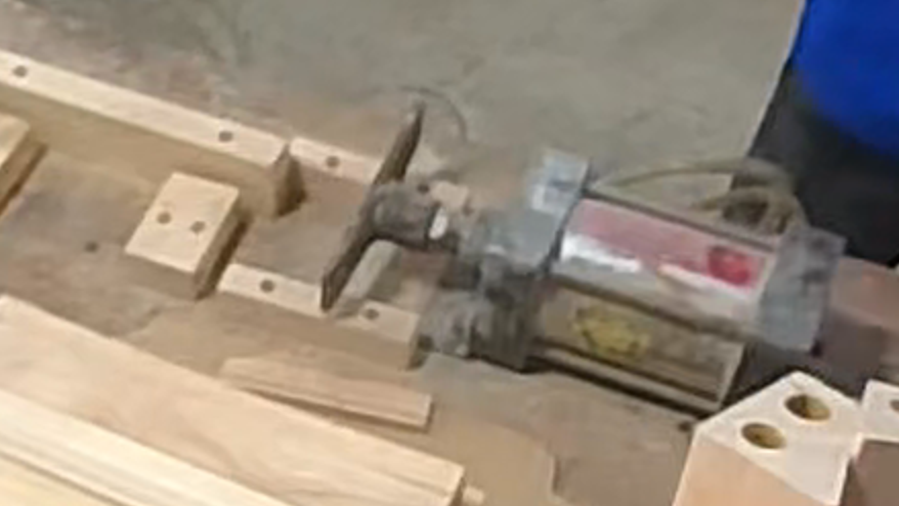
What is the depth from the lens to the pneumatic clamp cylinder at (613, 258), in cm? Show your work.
Opposite edges: (357, 209), (825, 314)
True size parallel to the image plane: about 28.6 cm
Size in the image = sqrt((825 - 357)^2 + (314 - 209)^2) = 480 px
Focal length: about 1570 px
Distance from the camera = focal length * true size / size in the image = 1570 * 28.6 / 480 = 93.5 cm
